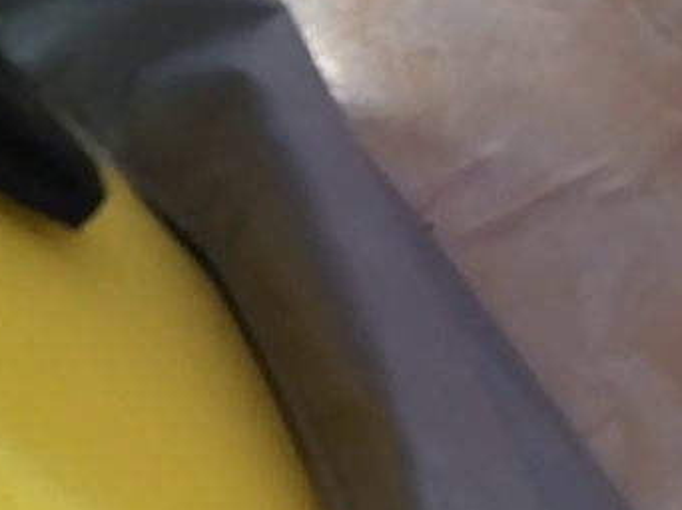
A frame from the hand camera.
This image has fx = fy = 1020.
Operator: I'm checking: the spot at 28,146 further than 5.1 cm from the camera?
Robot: Yep
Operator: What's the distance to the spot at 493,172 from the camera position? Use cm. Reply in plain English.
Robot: The camera sees the spot at 493,172 at a depth of 19.8 cm.
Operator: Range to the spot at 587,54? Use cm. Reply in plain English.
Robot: In this image, the depth of the spot at 587,54 is roughly 19.1 cm.
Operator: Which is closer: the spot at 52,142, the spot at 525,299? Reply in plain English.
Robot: In this photo, of the spot at 52,142 and the spot at 525,299, the one closer to the camera is the spot at 52,142.
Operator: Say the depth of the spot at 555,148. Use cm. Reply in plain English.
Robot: From where the picture was taken, the spot at 555,148 is about 19.2 cm away.
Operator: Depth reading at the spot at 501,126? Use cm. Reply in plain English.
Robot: The spot at 501,126 is at a depth of 19.8 cm.
